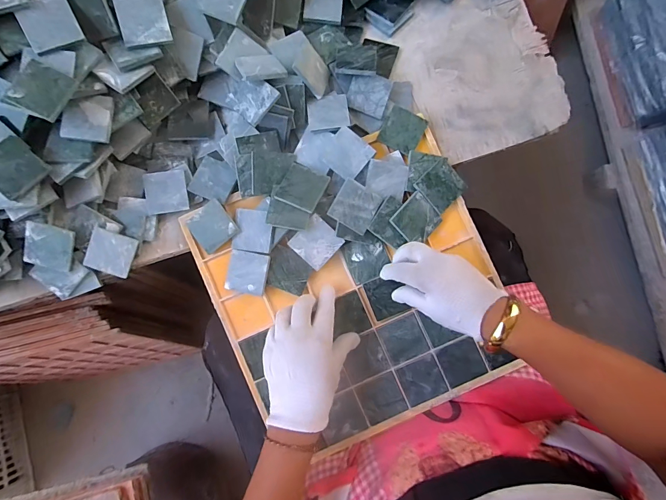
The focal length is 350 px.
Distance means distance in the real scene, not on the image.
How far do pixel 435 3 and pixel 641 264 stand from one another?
790mm

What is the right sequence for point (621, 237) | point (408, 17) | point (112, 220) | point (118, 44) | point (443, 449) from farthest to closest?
point (621, 237)
point (408, 17)
point (112, 220)
point (118, 44)
point (443, 449)

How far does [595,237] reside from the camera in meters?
0.897

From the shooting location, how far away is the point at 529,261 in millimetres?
1004

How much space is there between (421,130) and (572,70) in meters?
0.867

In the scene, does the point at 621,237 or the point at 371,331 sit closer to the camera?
the point at 371,331

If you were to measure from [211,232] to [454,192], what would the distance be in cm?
29.8

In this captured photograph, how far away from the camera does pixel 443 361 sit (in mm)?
420

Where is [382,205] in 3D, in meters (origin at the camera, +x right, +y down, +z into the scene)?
(0.058, -0.053, 0.411)

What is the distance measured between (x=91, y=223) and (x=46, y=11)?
0.720ft

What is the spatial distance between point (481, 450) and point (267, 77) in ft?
1.489

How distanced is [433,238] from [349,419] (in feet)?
0.786

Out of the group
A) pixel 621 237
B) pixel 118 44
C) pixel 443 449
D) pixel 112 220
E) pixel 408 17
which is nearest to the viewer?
pixel 443 449

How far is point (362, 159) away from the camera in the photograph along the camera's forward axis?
0.410 metres

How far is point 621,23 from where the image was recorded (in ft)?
2.784

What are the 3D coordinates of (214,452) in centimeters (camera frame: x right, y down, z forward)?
(-28.8, 49.1, 85.0)

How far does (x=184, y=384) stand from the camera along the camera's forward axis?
883 millimetres

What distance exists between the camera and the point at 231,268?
430 millimetres

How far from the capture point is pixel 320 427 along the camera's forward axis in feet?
1.128

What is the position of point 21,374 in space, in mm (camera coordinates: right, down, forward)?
(-616, 246, 694)

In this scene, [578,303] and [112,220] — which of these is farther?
[578,303]

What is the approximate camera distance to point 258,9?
432mm

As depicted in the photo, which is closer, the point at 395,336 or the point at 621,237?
the point at 395,336
